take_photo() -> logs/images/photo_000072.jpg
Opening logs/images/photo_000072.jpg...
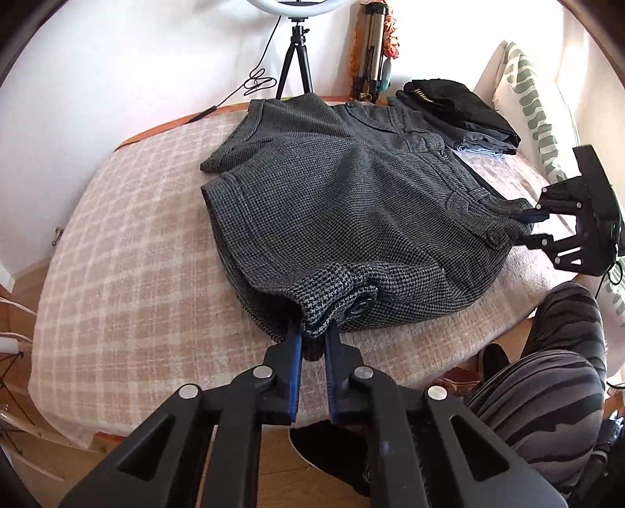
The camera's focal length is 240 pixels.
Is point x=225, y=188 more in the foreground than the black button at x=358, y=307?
No.
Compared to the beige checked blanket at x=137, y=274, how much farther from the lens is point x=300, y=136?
5.9 cm.
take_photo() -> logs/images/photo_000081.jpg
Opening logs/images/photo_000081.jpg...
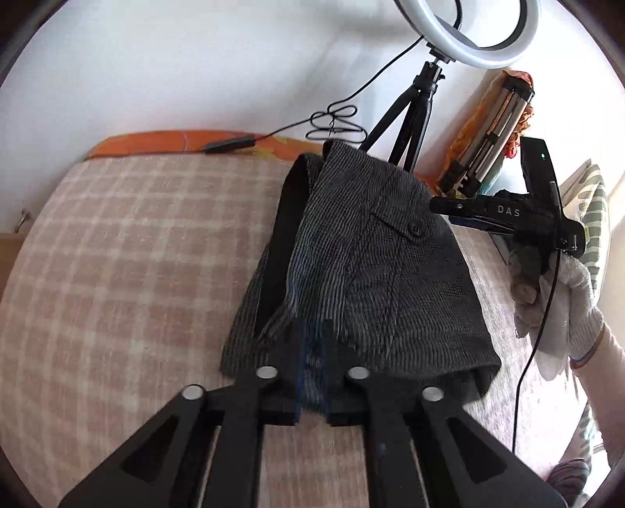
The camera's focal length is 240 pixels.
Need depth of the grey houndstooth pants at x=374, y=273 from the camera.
18.5 cm.
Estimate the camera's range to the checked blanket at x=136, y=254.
16.9 cm.
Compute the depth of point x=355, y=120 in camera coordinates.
33.8 cm.
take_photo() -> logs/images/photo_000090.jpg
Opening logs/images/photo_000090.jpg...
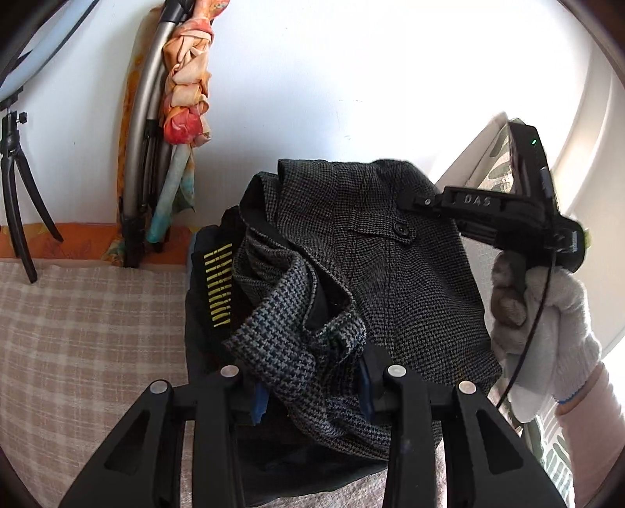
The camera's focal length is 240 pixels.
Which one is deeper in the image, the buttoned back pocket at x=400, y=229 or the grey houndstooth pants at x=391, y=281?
The buttoned back pocket.
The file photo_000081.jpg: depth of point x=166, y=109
27.3 cm.
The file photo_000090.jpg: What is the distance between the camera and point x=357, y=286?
15.6 cm.
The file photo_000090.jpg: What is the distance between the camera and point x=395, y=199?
20.8 cm.
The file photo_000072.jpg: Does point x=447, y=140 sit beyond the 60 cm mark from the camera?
No.
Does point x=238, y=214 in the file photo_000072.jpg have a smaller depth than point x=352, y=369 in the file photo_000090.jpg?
No.
